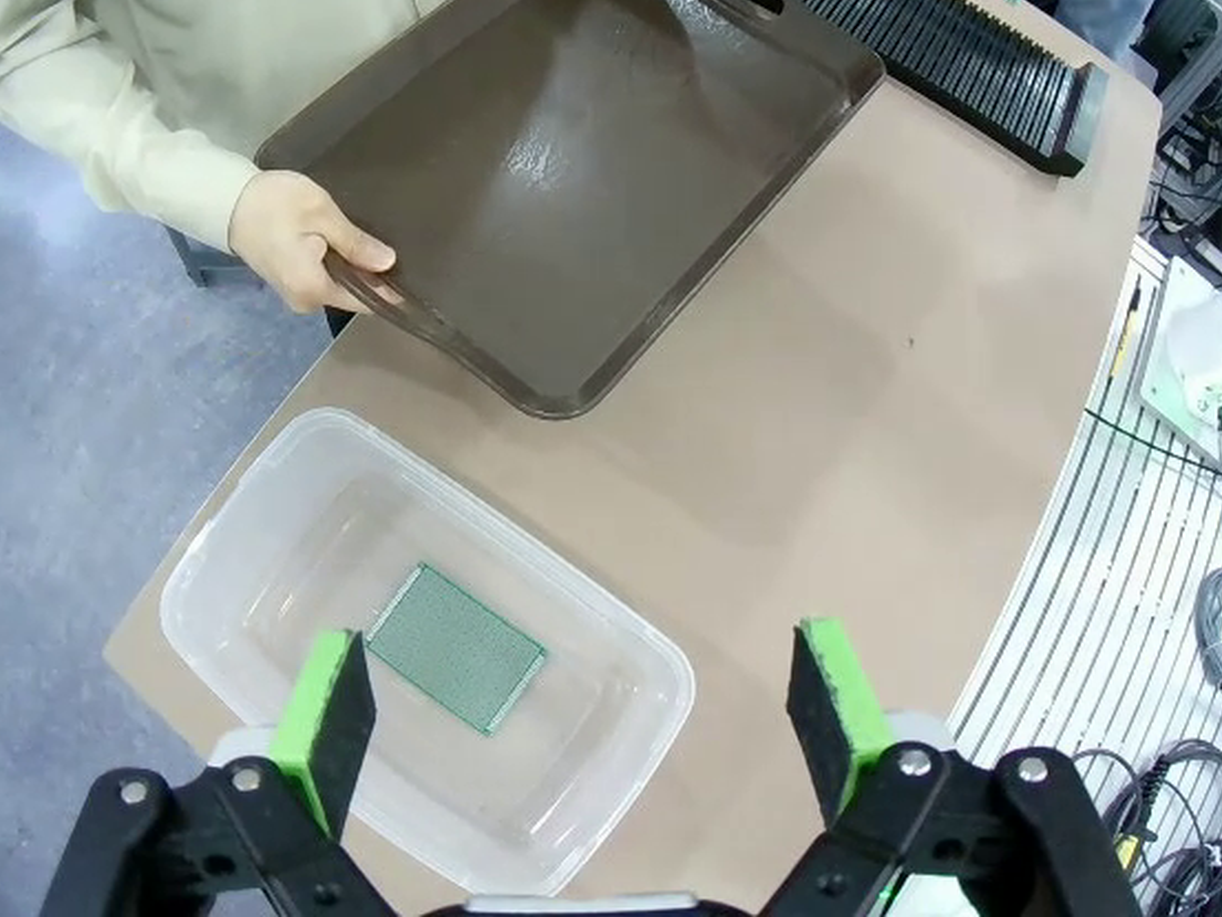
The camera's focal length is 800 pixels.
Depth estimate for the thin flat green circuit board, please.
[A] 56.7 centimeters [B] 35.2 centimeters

A

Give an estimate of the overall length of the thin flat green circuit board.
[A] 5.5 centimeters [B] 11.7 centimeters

B

